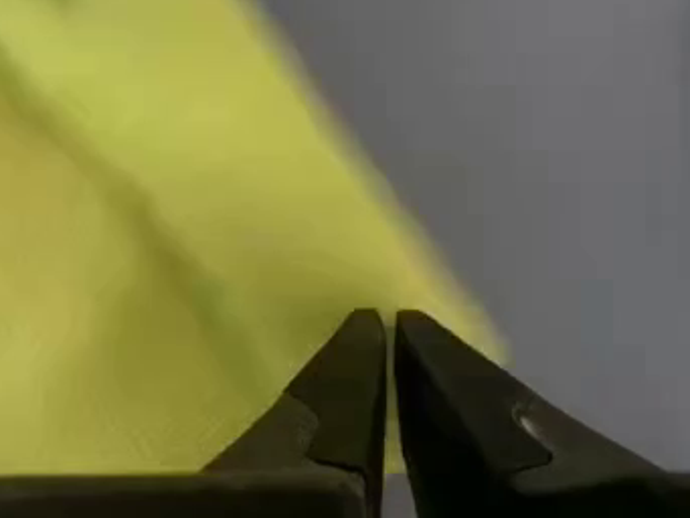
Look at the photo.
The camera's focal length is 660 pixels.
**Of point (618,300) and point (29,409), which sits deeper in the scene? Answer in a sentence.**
Point (618,300) is the farther one.

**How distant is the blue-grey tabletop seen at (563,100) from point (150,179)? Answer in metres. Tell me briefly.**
Estimated: 0.126 m.

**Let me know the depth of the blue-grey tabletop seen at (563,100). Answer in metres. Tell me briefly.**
0.197 m from the camera.

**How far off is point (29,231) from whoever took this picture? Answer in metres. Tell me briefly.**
0.131 m from the camera.

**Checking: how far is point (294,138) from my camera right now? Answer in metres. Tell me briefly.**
Roughly 0.145 m.

